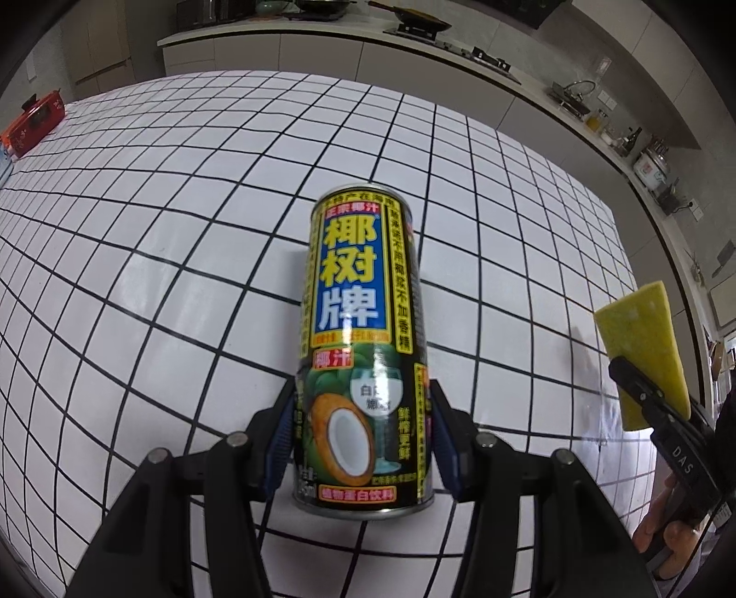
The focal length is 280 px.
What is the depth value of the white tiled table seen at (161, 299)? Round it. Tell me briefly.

I'd say 13 cm.

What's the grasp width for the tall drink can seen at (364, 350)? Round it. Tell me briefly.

5 cm wide.

